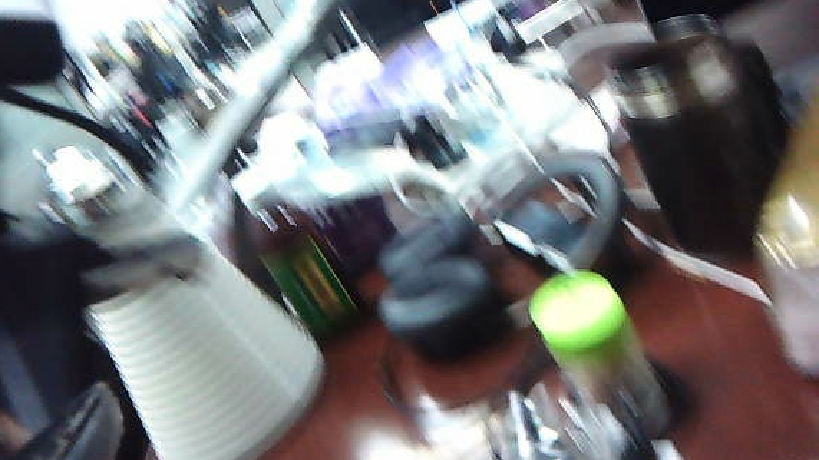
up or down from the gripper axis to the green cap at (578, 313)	down
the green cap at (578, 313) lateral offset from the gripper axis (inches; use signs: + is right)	5.0
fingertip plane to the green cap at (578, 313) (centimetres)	21.6
